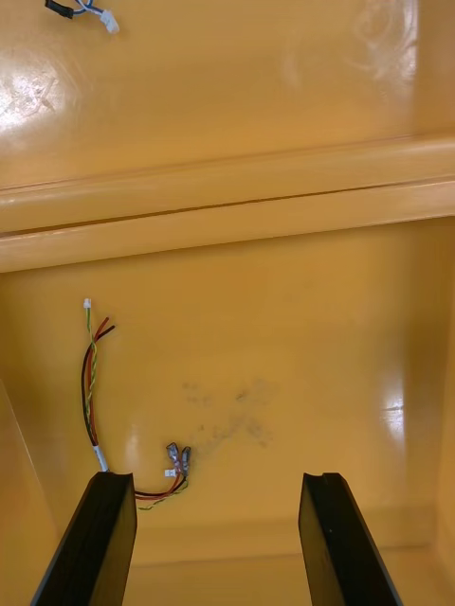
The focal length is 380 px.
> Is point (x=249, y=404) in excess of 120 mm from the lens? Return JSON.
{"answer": true}
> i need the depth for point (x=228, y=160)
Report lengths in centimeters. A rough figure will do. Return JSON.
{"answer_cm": 20}
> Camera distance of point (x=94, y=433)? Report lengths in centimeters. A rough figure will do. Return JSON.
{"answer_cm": 26}
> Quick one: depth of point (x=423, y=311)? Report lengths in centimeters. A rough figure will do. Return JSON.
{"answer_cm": 23}
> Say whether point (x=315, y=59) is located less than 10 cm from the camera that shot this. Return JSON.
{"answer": false}
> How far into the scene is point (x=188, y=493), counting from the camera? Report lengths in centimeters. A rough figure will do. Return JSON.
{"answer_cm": 28}
